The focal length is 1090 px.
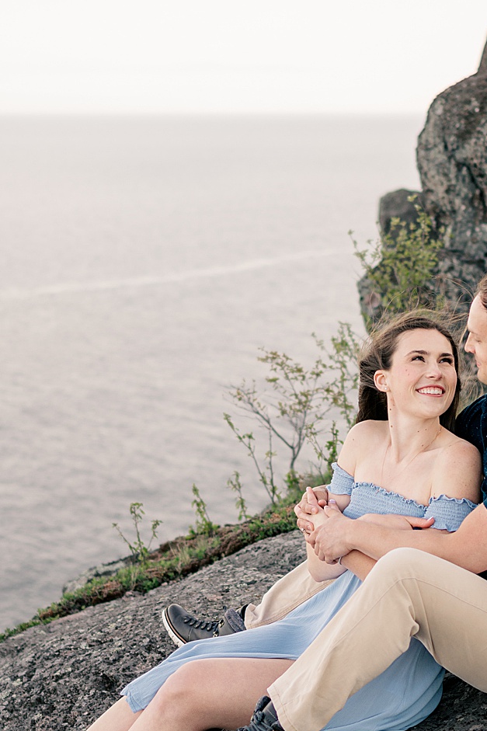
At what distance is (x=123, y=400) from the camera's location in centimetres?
5042

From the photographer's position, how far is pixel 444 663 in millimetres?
4796

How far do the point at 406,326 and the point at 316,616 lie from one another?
1525 mm

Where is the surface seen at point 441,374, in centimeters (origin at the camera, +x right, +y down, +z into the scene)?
(100, 5, 541)

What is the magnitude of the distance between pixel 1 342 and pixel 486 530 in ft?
197

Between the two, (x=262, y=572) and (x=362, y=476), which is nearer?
(x=362, y=476)

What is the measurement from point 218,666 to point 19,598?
1068 inches

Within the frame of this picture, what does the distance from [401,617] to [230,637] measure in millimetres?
1180

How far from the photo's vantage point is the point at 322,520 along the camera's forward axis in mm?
5149

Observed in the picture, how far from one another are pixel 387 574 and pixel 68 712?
10.3 feet

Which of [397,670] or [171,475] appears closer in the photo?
[397,670]

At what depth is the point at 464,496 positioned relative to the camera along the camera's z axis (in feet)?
17.0

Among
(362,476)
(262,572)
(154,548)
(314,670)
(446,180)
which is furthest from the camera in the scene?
(446,180)

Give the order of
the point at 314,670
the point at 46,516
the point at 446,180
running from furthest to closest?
the point at 46,516
the point at 446,180
the point at 314,670

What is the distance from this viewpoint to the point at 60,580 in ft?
106

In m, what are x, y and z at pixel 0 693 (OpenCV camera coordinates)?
(-1.58, 2.13, 7.27)

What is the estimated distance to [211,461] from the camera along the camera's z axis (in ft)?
135

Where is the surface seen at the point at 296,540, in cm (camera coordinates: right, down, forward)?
(45, 146, 916)

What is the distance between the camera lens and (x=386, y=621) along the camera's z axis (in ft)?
14.9

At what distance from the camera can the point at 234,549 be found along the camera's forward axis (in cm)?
975

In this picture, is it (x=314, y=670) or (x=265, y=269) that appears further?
(x=265, y=269)

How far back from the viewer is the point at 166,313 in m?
66.9

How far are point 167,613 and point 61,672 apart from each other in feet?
3.58
